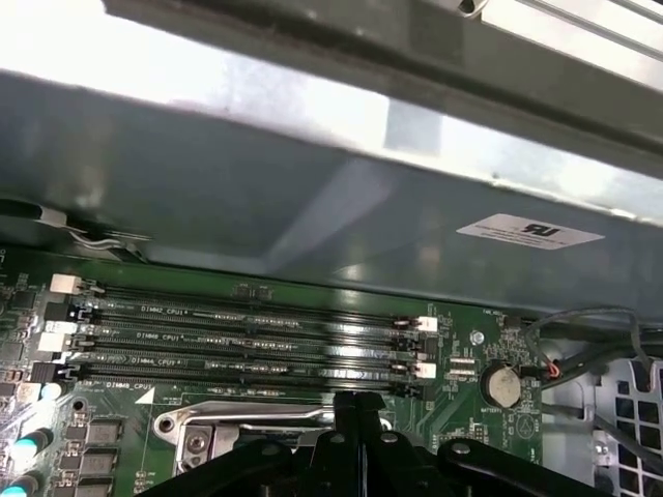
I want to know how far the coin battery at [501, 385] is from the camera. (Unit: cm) 20.8 cm
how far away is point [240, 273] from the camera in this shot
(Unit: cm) 17.7 cm
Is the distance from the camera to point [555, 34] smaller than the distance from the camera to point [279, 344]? nope
